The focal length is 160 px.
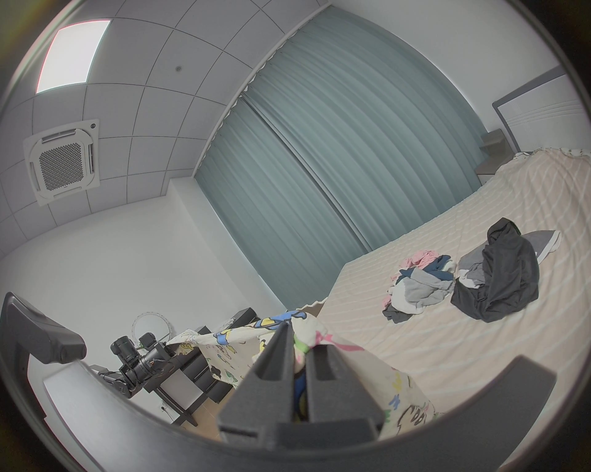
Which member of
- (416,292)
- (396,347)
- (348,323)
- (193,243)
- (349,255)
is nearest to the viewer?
(396,347)

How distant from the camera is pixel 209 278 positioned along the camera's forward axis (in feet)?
7.365

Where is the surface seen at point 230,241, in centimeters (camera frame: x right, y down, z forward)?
(-102.3, 7.0, 241.7)

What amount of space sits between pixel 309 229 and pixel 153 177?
96.83 inches

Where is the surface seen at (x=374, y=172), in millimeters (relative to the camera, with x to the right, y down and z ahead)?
(747, -606, 1352)

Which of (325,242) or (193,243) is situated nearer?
(325,242)

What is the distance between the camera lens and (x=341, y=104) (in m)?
1.242

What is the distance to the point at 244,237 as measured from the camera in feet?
7.714

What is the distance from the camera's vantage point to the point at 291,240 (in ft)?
6.615

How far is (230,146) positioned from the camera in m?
1.955

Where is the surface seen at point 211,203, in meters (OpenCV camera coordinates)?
(-1.403, -0.551, 2.466)

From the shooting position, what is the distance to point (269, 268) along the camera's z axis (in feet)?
7.631

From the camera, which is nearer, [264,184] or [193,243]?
[264,184]

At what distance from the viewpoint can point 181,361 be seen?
3.883ft

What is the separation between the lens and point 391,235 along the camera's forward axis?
1463mm

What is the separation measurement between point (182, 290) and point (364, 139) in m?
2.836

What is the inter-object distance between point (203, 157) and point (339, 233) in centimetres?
243.4

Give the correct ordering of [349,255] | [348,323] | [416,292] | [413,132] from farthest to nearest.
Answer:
[349,255]
[413,132]
[348,323]
[416,292]

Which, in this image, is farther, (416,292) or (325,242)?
(325,242)

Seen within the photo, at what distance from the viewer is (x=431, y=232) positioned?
0.903m

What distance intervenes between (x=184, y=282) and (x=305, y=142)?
7.868 ft

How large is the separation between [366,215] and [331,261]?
669 mm

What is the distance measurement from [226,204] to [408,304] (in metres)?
2.456
